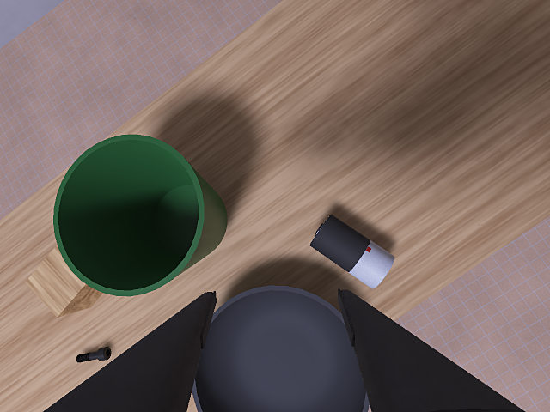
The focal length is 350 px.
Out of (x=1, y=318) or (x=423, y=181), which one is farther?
(x=1, y=318)

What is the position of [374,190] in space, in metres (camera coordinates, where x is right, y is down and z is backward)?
(0.070, -0.011, -0.250)

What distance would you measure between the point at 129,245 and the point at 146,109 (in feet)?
0.37

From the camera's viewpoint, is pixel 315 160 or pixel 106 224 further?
pixel 315 160

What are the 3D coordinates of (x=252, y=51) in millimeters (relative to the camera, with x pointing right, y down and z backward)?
(-18, -119, -272)

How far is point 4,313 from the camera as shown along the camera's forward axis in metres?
0.28

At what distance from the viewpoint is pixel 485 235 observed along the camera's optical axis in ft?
0.78

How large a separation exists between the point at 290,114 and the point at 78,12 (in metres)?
0.20

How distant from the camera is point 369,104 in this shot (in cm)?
25.5

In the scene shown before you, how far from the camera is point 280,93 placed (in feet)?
0.87

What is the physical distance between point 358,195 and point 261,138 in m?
0.08

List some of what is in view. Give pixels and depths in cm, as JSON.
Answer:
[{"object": "bowl", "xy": [278, 356], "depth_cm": 24.6}, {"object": "cup", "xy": [135, 215], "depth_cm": 24.8}, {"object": "battery", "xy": [352, 251], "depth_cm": 22.3}, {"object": "bolt", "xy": [94, 355], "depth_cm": 26.2}, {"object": "block", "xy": [61, 287], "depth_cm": 24.1}]

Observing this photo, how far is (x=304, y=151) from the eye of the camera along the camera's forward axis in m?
0.26

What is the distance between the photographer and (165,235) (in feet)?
0.87

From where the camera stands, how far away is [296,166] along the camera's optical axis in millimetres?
259

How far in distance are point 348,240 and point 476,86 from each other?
142 mm

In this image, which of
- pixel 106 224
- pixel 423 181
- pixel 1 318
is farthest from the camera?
pixel 1 318

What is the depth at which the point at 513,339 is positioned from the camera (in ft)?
0.75
